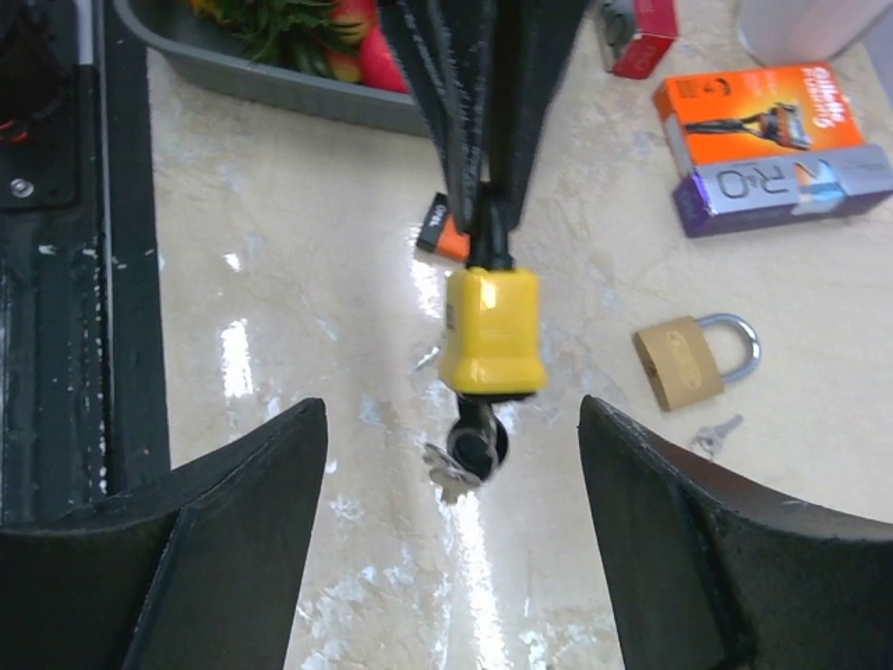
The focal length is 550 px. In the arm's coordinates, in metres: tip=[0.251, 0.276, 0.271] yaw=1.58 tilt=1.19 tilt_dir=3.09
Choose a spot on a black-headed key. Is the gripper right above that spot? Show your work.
Black-headed key: at (482, 444)
Going straight down, the gripper lands at: (442, 423)
Offset right in the image ≈ 0.012 m
Offset up in the image ≈ -0.006 m
Image right, in the arm's axes = (cos(yaw), sin(yaw)) = (cos(1.58), sin(1.58)) = (-0.009, 1.000)
Image up, in the arm's axes = (-sin(yaw), cos(yaw)) = (-1.000, -0.009)
Move = offset right · image right + offset up · image up = 0.012 · (-0.009, 1.000) + (-0.006) · (-1.000, -0.009) = (0.006, 0.012) m
Goal = tip + move = (0.251, 0.276) + (0.006, 0.012) = (0.257, 0.288) m
Length of the move = √(0.006² + 0.012²) = 0.013 m
Lined up (within 0.02 m)? 0.013 < 0.02, so yes
